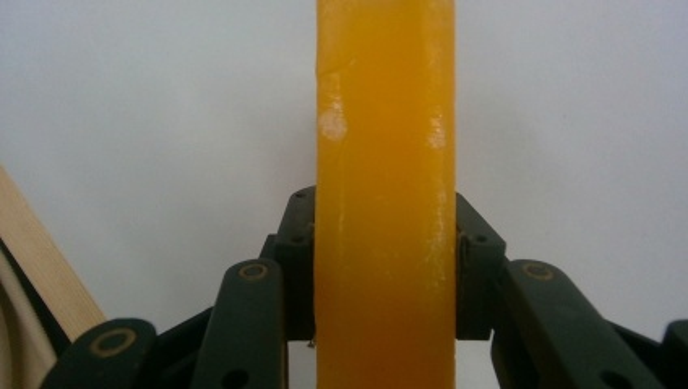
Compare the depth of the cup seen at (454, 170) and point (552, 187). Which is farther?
not in the image

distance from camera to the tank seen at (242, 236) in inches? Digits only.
not in this picture

